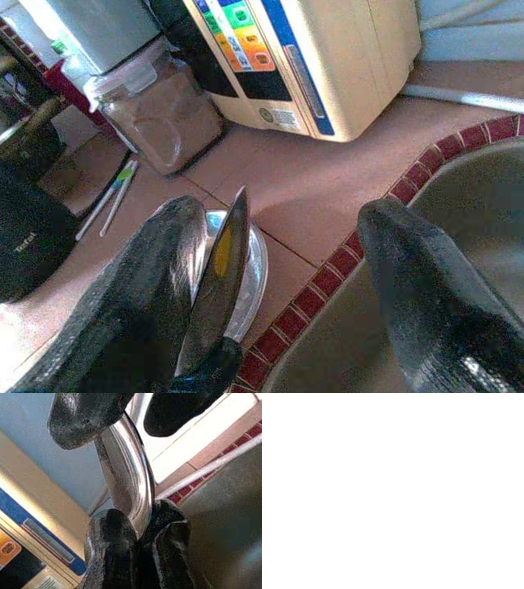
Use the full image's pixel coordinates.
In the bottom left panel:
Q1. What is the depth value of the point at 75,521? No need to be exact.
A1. approximately 33 cm

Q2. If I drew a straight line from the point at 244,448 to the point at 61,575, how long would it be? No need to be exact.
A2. approximately 26 cm

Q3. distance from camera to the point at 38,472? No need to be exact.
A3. approximately 36 cm

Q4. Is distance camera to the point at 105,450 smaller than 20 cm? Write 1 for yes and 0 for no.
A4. 1

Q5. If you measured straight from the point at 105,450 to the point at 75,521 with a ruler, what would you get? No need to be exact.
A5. approximately 24 cm

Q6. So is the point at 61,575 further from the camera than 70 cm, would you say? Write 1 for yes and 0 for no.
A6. 0

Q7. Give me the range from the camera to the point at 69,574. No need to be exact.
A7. approximately 31 cm

